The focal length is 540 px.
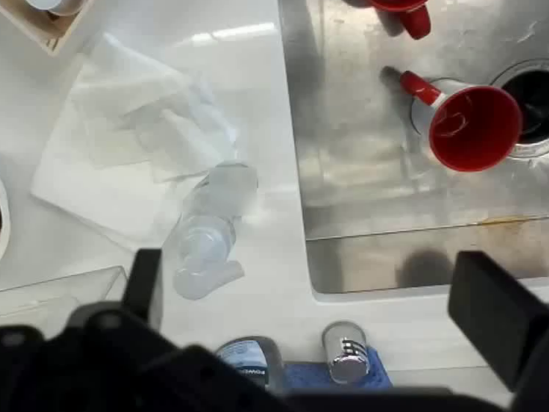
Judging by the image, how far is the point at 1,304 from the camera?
23.06 inches

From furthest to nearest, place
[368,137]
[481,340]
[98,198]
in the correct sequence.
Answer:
[368,137], [98,198], [481,340]

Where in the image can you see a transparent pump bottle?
[206,239]

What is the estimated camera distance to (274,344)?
0.599 m

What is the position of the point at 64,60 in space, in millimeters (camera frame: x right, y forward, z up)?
(-198, 489, 138)

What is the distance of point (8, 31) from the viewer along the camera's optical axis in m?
0.479

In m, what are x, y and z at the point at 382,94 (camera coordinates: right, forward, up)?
(0.125, 0.664, 0.133)

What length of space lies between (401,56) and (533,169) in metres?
0.215

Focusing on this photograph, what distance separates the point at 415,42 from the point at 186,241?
389 millimetres

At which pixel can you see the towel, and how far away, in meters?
(97, 187), 0.523 meters

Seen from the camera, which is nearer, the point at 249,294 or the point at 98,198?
the point at 98,198

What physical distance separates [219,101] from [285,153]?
0.266 feet

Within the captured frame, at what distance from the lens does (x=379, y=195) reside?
2.318 feet

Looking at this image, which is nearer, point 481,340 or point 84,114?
point 481,340

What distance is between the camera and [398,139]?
68.3 centimetres

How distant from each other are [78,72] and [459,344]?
47.7 centimetres

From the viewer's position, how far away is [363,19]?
63.1 centimetres

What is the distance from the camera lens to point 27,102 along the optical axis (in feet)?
1.650

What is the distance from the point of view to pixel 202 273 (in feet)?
1.395
